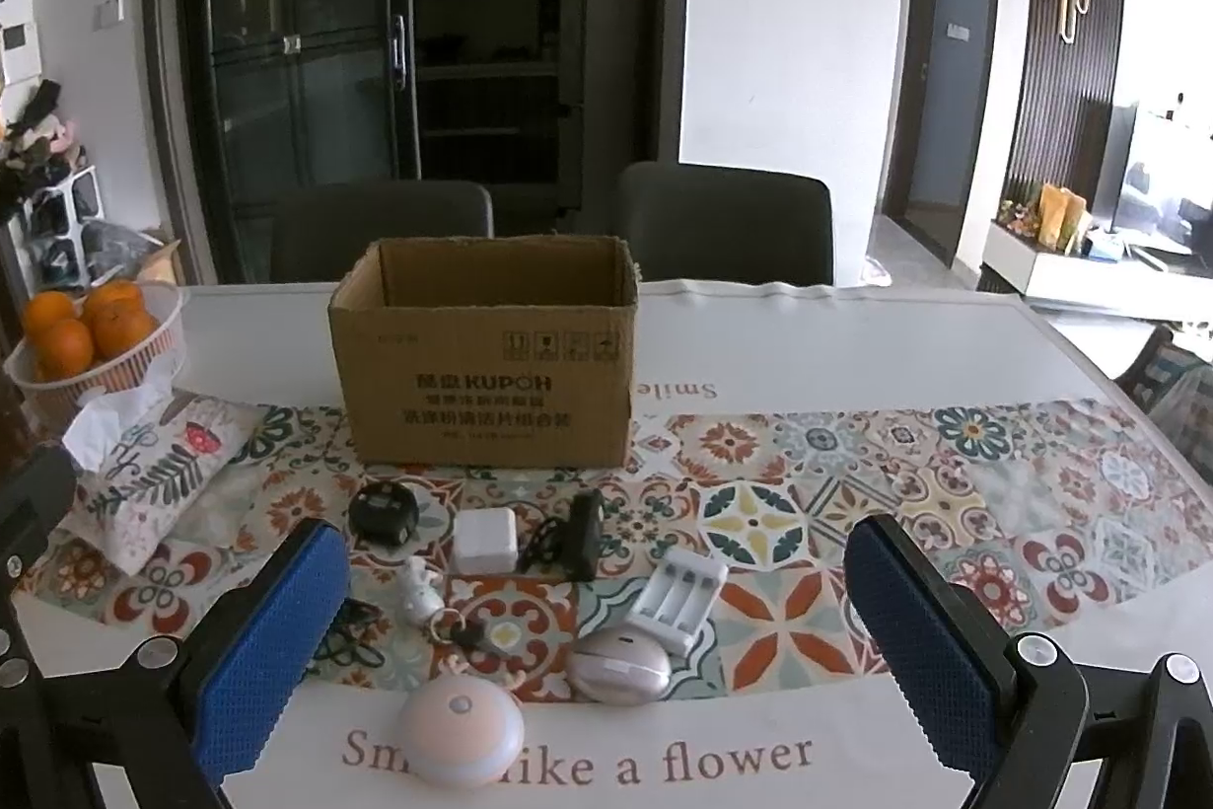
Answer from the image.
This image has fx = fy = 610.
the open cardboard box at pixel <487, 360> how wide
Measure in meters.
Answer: 0.228 m
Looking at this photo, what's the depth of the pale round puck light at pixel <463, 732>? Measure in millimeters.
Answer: 273 mm
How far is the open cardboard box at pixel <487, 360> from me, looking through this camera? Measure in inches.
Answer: 17.3 in
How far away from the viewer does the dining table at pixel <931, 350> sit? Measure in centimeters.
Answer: 68.3 cm
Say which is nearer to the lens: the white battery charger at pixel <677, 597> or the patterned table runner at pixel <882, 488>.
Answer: the white battery charger
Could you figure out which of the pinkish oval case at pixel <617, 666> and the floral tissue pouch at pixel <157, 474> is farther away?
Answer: the floral tissue pouch
